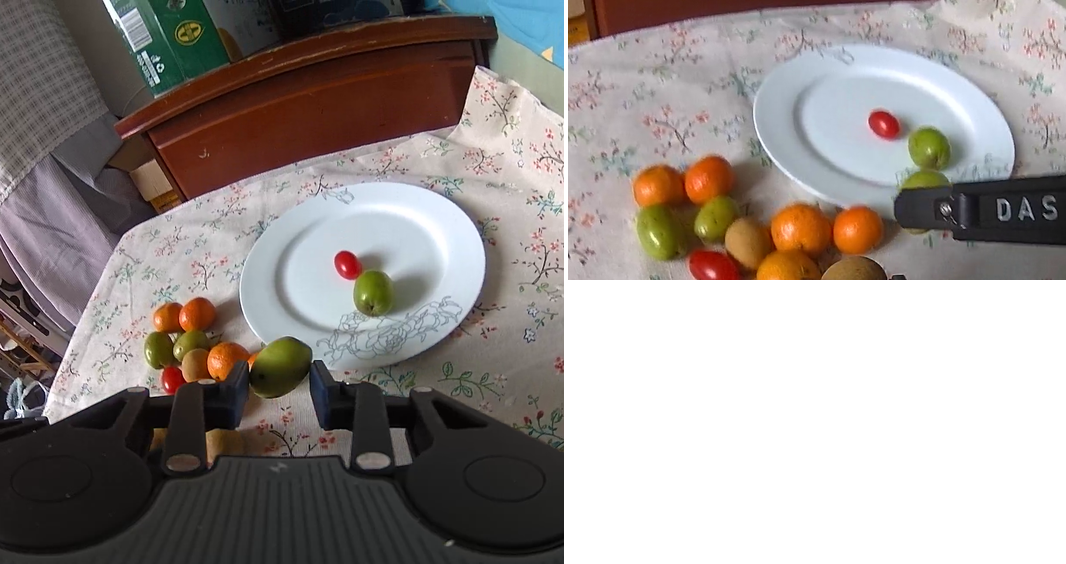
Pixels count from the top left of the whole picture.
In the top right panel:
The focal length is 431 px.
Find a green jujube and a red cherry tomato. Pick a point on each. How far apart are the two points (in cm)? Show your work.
Green jujube: at (929, 148), depth ≈ 29.0 cm
Red cherry tomato: at (883, 123), depth ≈ 31.5 cm
Difference in the image plane ≈ 3.6 cm
Depth difference = 31.5 - 29.0 = 2.5 cm
Distance = sqrt(difference in the image plane^2 + depth difference^2) = sqrt(3.6^2 + 2.5^2) = 4.4 cm
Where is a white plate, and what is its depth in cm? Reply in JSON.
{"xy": [786, 137], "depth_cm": 29.8}
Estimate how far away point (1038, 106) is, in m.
0.404
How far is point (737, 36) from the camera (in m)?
0.389
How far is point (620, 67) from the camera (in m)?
0.345
